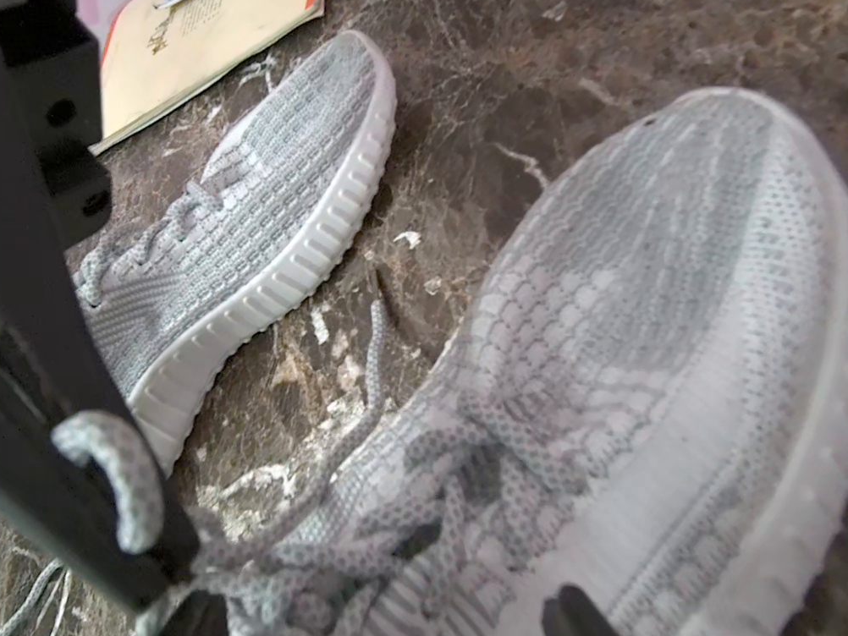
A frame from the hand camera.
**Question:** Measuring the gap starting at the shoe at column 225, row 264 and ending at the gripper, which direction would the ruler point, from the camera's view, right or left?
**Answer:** right

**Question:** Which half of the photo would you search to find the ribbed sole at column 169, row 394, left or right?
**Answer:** left

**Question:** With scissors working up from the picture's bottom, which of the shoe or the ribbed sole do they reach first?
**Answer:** the ribbed sole

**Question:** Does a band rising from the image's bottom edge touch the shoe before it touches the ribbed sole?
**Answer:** no

